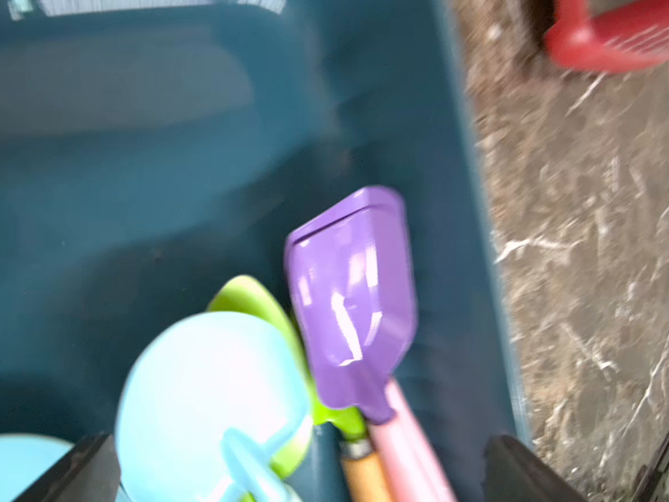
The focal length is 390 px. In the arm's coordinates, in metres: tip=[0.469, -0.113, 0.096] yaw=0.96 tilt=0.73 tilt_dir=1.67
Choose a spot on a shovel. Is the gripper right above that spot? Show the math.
Shovel: at (212, 406)
Where the gripper would land: (212, 378)
Gap right in the picture: about 0.000 m
Gap up in the picture: about -0.009 m
Picture right, in the arm's axes = (cos(yaw), sin(yaw)) = (cos(0.96), sin(0.96)) = (0.574, 0.819)
Picture up, in the arm's axes = (-sin(yaw), cos(yaw)) = (-0.819, 0.574)
Move = gap right * picture right + gap up * picture up = 0.000 * (0.574, 0.819) + (-0.009) * (-0.819, 0.574) = (0.007, -0.005) m
New position = tip + move = (0.469, -0.113) + (0.007, -0.005) = (0.476, -0.118) m
Distance to move = sqrt(0.007^2 + (-0.005)^2) = 0.009 m
Lined up (within 0.02 m)? 0.009 < 0.02, so yes
